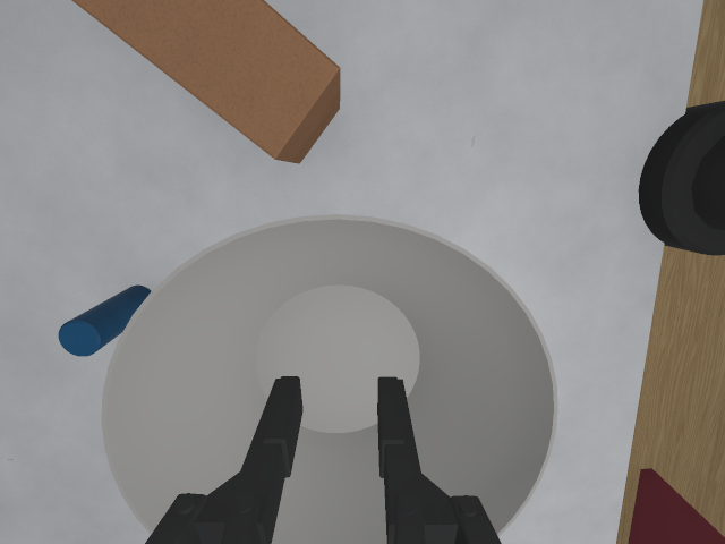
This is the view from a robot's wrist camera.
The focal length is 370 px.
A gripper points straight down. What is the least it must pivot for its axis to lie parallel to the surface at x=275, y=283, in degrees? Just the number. 38
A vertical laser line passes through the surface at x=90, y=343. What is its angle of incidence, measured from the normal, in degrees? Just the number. 1
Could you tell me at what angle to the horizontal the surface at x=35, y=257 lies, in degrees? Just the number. 0
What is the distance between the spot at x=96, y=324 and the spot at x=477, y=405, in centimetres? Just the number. 20.7
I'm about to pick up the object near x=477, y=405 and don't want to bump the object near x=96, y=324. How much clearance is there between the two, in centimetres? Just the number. 2.1
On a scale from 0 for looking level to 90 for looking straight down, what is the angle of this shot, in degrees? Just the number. 74
